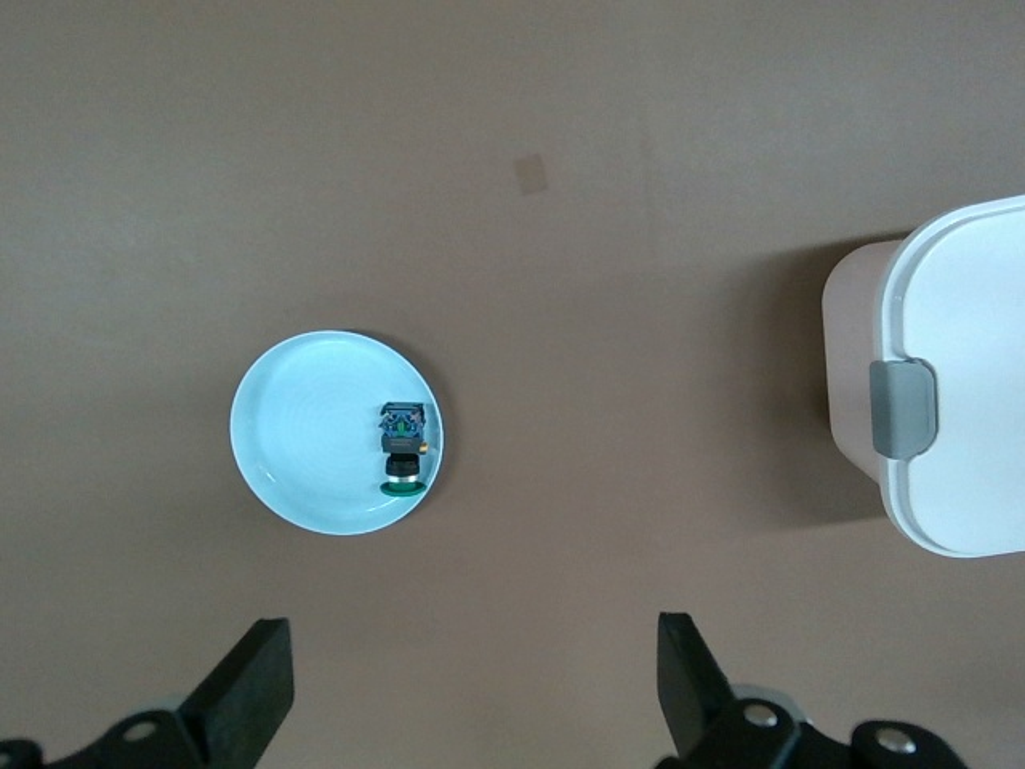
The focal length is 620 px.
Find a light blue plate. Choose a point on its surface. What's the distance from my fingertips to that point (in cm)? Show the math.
Where the fingertips would meet: at (478, 626), depth ≈ 16.4 cm
Light blue plate: at (308, 404), depth ≈ 54.9 cm
Forward = object depth − fingertip depth = 54.9 − 16.4 = 38.5 cm
Right of the fingertips ≈ -17.5 cm
Down from the fingertips ≈ -5.1 cm
Total distance = √(forward² + right² + down²) = √(38.5² + (-17.5)² + (-5.1)²) = 42.6 cm
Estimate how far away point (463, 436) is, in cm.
55.7
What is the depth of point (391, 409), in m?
0.530
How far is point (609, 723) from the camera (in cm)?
61.7
